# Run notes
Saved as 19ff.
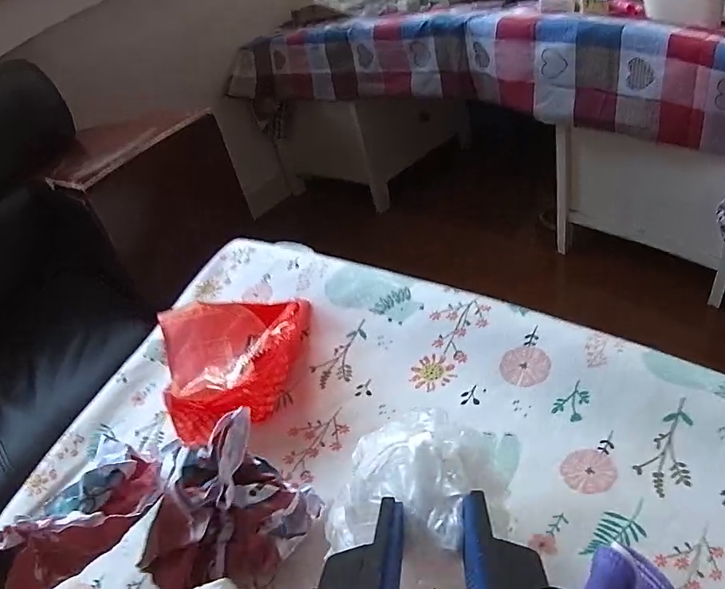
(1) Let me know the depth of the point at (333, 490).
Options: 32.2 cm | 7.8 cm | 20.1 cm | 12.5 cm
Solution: 20.1 cm
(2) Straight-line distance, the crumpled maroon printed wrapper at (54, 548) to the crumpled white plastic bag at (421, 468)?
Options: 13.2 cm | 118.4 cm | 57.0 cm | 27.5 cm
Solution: 13.2 cm
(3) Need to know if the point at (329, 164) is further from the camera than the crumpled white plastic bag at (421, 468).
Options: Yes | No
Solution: Yes
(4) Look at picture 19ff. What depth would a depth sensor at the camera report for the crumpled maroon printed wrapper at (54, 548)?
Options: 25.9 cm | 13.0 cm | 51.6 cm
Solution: 13.0 cm
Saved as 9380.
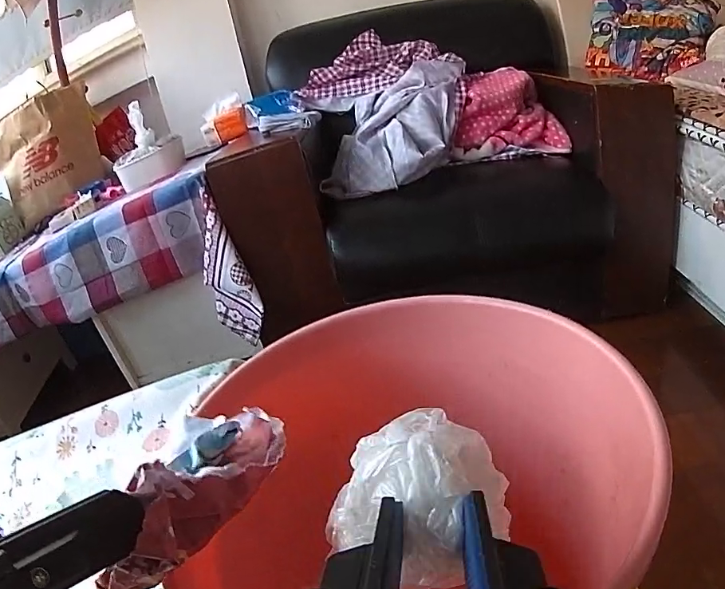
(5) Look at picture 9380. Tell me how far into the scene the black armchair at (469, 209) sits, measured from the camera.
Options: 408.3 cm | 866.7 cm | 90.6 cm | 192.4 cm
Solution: 90.6 cm
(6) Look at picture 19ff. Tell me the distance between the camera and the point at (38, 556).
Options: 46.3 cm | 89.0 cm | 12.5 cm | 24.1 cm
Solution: 12.5 cm
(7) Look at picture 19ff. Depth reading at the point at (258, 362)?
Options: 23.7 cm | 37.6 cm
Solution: 23.7 cm
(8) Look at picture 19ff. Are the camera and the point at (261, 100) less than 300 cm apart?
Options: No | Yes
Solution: Yes
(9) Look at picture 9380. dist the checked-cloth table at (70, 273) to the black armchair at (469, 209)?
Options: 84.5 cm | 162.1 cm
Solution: 84.5 cm
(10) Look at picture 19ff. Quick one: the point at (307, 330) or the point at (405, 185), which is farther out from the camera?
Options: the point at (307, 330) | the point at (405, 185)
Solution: the point at (405, 185)
